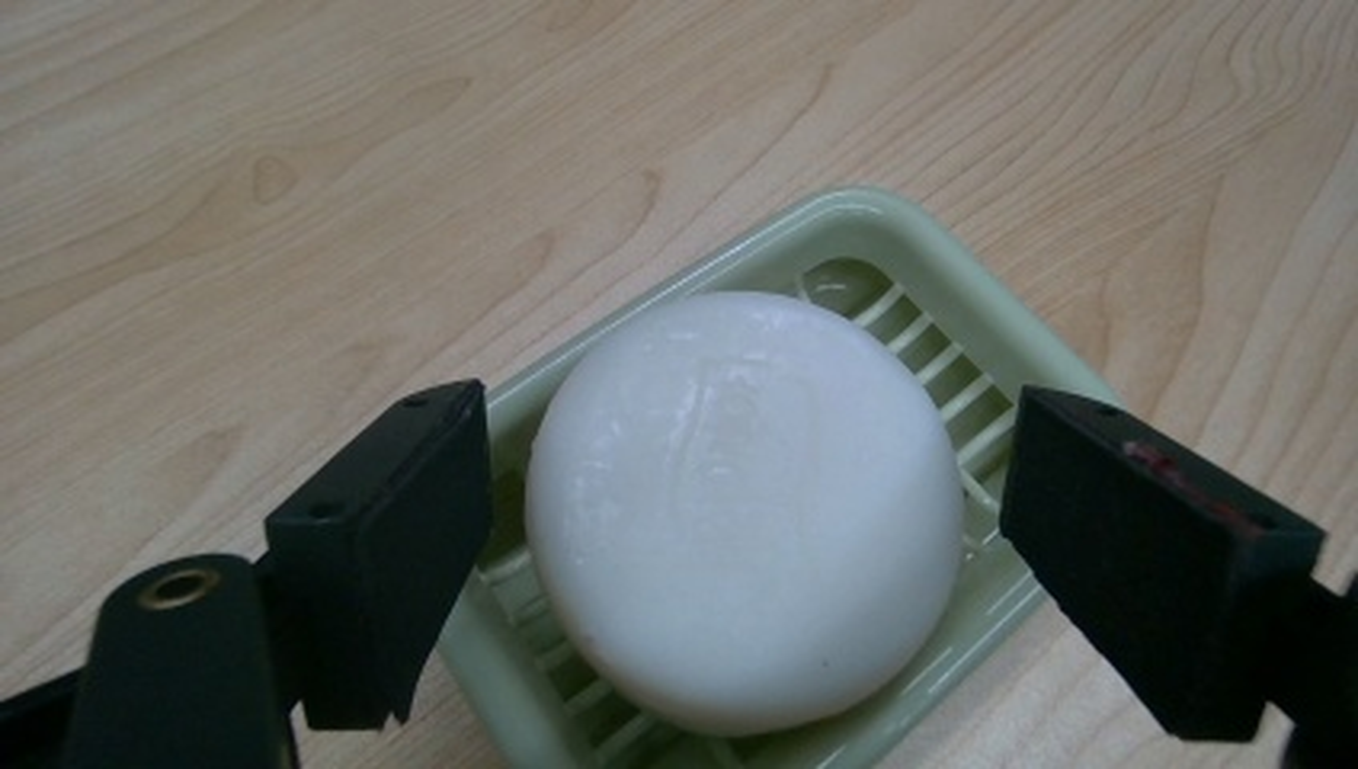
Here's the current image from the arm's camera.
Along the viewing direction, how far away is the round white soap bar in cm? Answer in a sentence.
Along the camera's viewing axis, the round white soap bar is 9.6 centimeters out.
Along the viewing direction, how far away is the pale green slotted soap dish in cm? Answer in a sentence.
Along the camera's viewing axis, the pale green slotted soap dish is 14.8 centimeters out.
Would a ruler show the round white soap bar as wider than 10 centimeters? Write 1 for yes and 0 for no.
0
